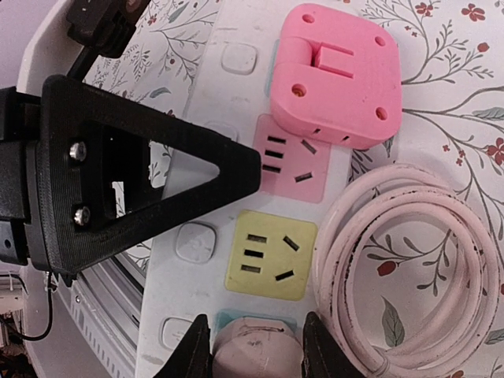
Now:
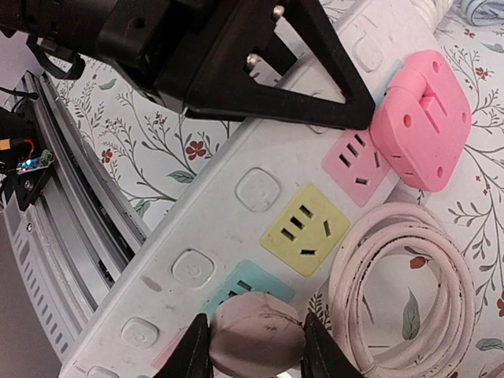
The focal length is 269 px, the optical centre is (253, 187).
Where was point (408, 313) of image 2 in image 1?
[387, 322]
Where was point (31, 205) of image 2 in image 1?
[73, 280]
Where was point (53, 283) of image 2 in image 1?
[107, 339]
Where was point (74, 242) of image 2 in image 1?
[111, 304]
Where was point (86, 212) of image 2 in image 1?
[111, 278]
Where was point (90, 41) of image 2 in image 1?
moved
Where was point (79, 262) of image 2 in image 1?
[119, 319]
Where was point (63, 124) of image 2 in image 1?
hidden
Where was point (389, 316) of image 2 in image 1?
[367, 327]
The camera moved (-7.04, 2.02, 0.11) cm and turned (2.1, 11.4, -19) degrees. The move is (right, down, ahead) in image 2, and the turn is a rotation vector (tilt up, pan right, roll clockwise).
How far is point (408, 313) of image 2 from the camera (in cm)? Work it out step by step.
Same point in image 1: (387, 322)
Lens distortion: too large to triangulate
Depth by eye ≈ 12.8 cm
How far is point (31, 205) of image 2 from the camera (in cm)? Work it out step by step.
Same point in image 1: (73, 280)
Lens distortion: too large to triangulate
Depth by eye ≈ 22.7 cm
